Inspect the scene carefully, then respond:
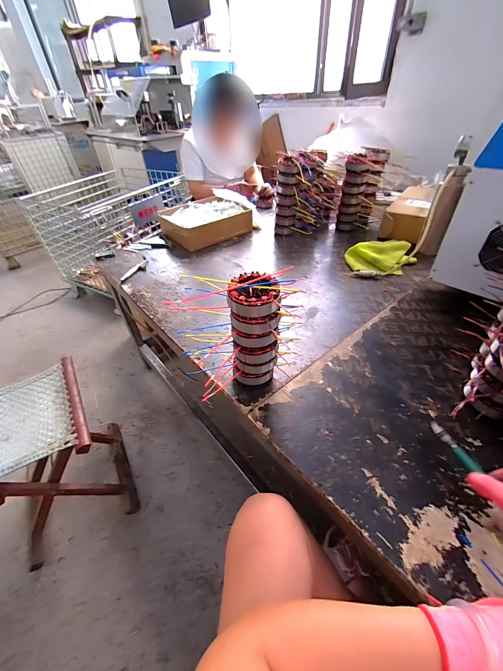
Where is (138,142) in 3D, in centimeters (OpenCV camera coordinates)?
(-76.6, -130.7, 188.4)

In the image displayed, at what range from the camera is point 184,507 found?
0.92 meters

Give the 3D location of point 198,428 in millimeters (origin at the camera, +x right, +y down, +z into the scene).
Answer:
(-210, 370, 1110)

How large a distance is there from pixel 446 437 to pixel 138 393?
1.18 m

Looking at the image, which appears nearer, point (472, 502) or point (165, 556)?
point (472, 502)

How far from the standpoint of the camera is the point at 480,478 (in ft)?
1.16

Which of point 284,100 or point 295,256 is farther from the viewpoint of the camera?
point 284,100

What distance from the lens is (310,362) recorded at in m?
0.62

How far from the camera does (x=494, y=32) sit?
118.6 cm

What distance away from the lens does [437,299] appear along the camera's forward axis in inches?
30.80

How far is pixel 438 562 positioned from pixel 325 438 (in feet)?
0.67

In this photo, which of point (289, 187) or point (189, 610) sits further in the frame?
point (289, 187)

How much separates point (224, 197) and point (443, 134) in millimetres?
1311

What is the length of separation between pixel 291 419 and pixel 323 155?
104.0 cm

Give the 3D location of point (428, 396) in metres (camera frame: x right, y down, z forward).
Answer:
(0.352, 0.121, 0.553)

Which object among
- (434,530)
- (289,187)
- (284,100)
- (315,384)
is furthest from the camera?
(284,100)

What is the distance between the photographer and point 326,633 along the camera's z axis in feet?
0.86

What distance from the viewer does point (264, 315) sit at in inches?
17.41

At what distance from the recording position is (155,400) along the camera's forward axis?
123.4 centimetres

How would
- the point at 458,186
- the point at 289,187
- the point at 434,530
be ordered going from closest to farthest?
the point at 434,530
the point at 458,186
the point at 289,187

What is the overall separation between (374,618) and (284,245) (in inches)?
40.21

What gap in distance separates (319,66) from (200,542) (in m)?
2.86

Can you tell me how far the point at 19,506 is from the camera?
37.82 inches
